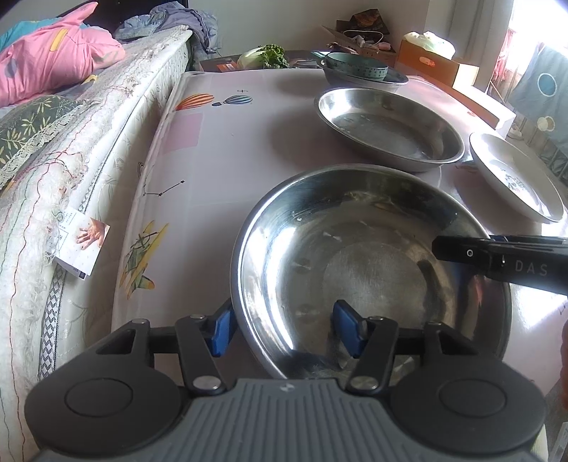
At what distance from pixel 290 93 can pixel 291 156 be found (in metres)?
0.196

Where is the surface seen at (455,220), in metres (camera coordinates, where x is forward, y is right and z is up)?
(0.175, 0.132, 0.010)

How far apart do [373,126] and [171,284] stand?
311 mm

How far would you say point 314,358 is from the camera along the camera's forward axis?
13.7 cm

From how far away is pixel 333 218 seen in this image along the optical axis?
0.195m

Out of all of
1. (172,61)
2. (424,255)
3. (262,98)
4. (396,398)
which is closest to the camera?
(396,398)

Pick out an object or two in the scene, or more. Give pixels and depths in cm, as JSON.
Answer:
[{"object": "pink patterned tablecloth", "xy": [219, 149], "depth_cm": 28.8}, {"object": "card", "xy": [82, 246], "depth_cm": 19.6}]

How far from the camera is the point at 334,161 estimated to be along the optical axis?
0.277 m

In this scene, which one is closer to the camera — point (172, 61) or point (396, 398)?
point (396, 398)

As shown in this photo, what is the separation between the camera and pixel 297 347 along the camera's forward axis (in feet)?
0.462

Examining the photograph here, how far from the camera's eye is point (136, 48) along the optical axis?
2.170 feet

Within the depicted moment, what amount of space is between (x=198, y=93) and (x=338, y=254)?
0.391 metres

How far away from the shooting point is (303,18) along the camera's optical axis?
1440 mm

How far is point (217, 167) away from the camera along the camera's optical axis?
267 mm

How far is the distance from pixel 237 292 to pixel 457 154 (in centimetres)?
28.3

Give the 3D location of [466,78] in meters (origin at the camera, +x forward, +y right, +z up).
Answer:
(0.874, 0.850, 0.730)

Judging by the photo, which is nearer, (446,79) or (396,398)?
(396,398)

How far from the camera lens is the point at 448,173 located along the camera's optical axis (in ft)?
0.931
